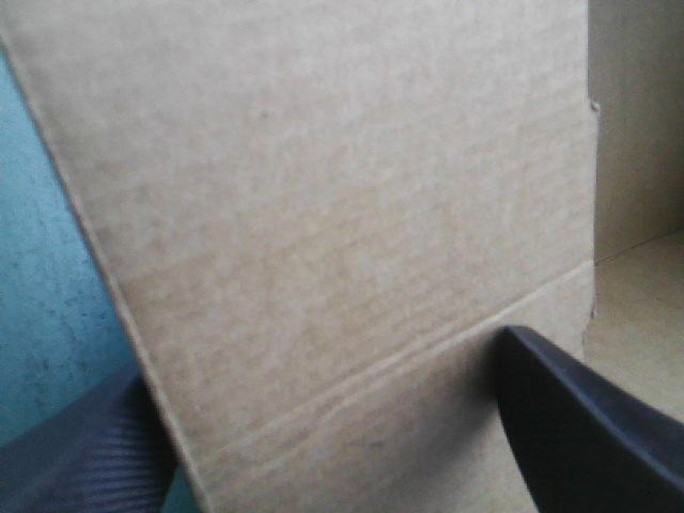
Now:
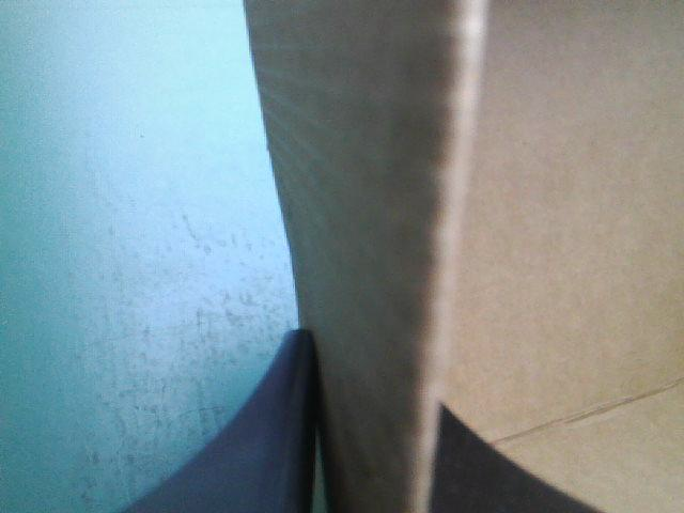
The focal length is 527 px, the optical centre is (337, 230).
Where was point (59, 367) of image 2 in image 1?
out of view
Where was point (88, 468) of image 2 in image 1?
[39, 373]
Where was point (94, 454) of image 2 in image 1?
[44, 360]
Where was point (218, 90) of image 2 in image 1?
out of view
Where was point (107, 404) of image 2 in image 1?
[54, 310]
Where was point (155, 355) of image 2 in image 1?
hidden
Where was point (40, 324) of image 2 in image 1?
out of view
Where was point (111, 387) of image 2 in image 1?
[58, 293]
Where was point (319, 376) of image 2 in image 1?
on the gripper
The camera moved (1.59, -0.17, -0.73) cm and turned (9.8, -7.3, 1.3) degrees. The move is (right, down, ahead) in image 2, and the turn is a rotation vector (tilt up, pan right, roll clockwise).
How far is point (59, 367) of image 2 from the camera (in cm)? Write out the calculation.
Same point in image 1: out of view, so can't triangulate
Depth by eye ≈ 31.4 cm
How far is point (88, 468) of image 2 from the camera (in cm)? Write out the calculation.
Same point in image 1: (39, 373)
Lens distortion: small
With the camera's turn undone = (39, 373) rotated by (-9.8, 7.3, -1.3) degrees = (111, 469)
Disparity in x = 111 − 88 = 23 px
Pixels from centre = 111 − 337 = -226 px
Depth = (focal length × move right − pixels from centre × move ahead) ÷ disparity = (527 × 1.59 − (-226) × (-0.73)) ÷ 23 = (837.93 − 164.98) ÷ 23 = 672.95 ÷ 23 = 29.3 cm
